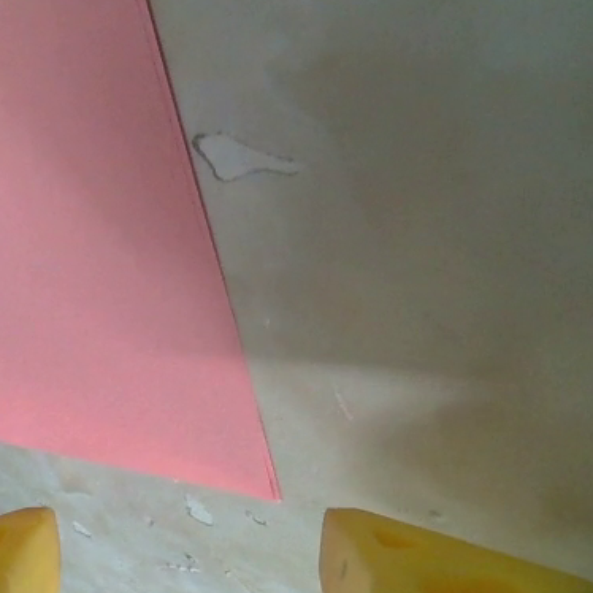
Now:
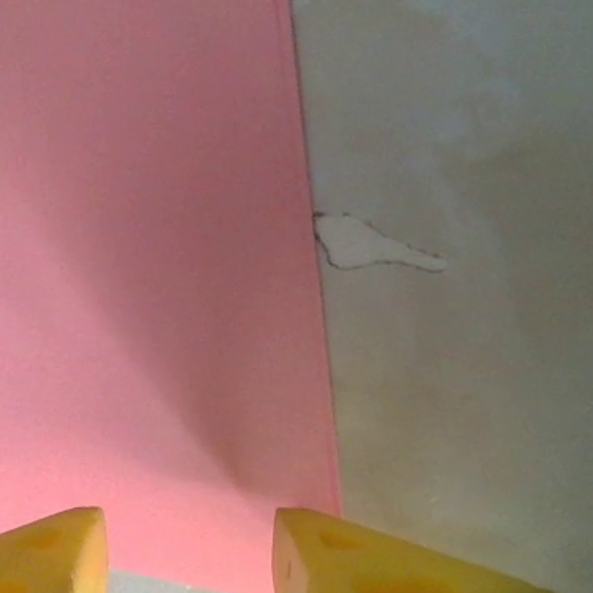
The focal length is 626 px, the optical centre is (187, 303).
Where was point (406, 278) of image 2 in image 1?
[272, 183]
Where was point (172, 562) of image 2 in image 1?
[160, 459]
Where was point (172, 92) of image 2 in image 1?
[79, 47]
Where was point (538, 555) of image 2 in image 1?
[421, 426]
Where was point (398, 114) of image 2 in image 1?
[237, 38]
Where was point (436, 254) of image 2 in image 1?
[289, 158]
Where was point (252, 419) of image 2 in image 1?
[190, 324]
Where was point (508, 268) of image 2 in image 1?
[344, 163]
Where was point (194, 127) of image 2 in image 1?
[100, 74]
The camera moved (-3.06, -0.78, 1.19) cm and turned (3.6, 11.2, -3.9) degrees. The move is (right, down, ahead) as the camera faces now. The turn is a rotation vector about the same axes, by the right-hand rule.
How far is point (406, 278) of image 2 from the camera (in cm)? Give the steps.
Same point in image 1: (272, 183)
Lens distortion: small
Corrected for the turn = (272, 183) rotated by (-3.6, -11.2, 3.9) degrees = (155, 226)
Parallax in x = 155 - 406 = -251 px
Pixels from centre = 155 - 187 = -32 px
Depth = (focal length · move right - pixels from centre · move ahead) / parallax = (626 · (-3.06) - (-32) · 1.19) / (-251) = (-1915.56 - (-38.08)) / (-251) = -1877.48 / (-251) = 7.5 cm
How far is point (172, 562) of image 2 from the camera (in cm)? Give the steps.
Same point in image 1: (160, 459)
Lens distortion: small
Corrected for the turn = (160, 459) rotated by (-3.6, -11.2, 3.9) degrees = (21, 500)
Parallax in x = 21 - 172 = -151 px
Pixels from centre = 21 - 187 = -166 px
Depth = (focal length · move right - pixels from centre · move ahead) / parallax = (626 · (-3.06) - (-166) · 1.19) / (-151) = (-1915.56 - (-197.54)) / (-151) = -1718.02 / (-151) = 11.4 cm
